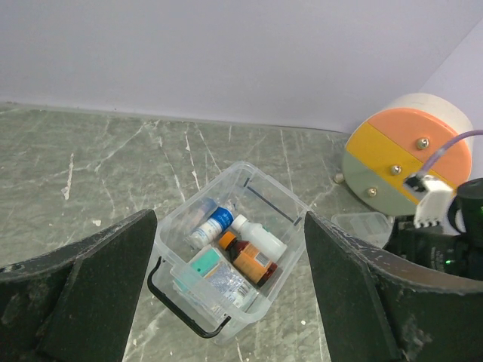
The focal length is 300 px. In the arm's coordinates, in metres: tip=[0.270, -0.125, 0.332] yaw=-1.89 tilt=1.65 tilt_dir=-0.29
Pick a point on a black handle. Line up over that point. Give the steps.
Black handle: pixel (205, 335)
Where the gripper would land: below the image
Offset right in the image ≈ 0.042 m
Offset up in the image ≈ 0.023 m
Image right, in the arm's axes = (cos(yaw), sin(yaw)) = (cos(-1.89), sin(-1.89)) = (-0.314, -0.949)
Image up, in the arm's axes = (-sin(yaw), cos(yaw)) = (0.949, -0.314)
Move = offset right × image right + offset up × image up = 0.042 × (-0.314, -0.949) + 0.023 × (0.949, -0.314) = (0.009, -0.047) m
Goal = tip + move = (0.270, -0.125) + (0.009, -0.047) = (0.279, -0.172) m
Distance to move = √(0.009² + (-0.047)²) = 0.048 m
Lined up before the move (within 0.02 m)? 0.048 ≥ 0.02, so no
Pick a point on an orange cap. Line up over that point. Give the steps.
Orange cap: pixel (229, 237)
Where the gripper would land: below the image
Offset right in the image ≈ 0.072 m
Offset up in the image ≈ 0.187 m
Image right, in the arm's axes = (cos(yaw), sin(yaw)) = (cos(-1.89), sin(-1.89)) = (-0.314, -0.949)
Image up, in the arm's axes = (-sin(yaw), cos(yaw)) = (0.949, -0.314)
Move = offset right × image right + offset up × image up = 0.072 × (-0.314, -0.949) + 0.187 × (0.949, -0.314) = (0.155, -0.127) m
Goal = tip + move = (0.270, -0.125) + (0.155, -0.127) = (0.425, -0.252) m
Distance to move = √(0.155² + (-0.127)²) = 0.200 m
Lined up before the move (within 0.02 m)? 0.200 ≥ 0.02, so no
